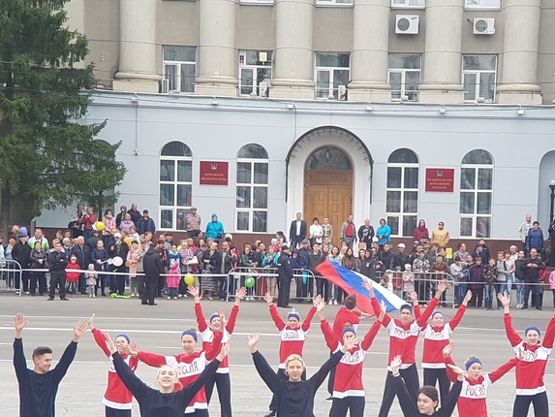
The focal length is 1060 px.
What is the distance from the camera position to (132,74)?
129 ft

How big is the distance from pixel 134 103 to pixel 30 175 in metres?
5.19

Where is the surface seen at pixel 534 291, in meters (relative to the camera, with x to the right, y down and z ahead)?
(8.26, 2.66, 33.56)

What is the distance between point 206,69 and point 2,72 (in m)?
7.50

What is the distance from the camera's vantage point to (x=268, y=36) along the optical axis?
40.2 meters

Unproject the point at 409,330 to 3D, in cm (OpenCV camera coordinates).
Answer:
(208, 192, 1655)

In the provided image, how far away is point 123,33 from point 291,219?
30.1ft

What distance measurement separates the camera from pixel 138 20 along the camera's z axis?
3945 cm

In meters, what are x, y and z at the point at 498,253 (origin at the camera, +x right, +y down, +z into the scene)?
(7.66, 1.56, 36.32)

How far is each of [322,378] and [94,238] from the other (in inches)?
882

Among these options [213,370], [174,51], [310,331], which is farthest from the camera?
[174,51]

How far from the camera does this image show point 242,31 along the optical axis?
40.2 metres

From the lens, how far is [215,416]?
17999 mm

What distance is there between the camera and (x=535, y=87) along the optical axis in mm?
38737

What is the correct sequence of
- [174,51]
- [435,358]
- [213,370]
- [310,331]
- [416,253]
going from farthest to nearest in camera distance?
[174,51], [416,253], [310,331], [435,358], [213,370]

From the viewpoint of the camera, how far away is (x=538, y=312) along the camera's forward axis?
107 feet

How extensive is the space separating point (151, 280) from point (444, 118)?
44.3 ft

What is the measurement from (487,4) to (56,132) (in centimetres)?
1643

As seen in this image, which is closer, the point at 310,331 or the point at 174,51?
the point at 310,331

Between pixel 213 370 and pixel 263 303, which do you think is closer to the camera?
pixel 213 370

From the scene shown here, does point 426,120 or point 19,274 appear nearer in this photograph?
point 19,274

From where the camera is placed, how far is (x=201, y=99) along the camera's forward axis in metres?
39.1

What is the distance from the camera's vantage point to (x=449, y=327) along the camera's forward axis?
59.0 ft
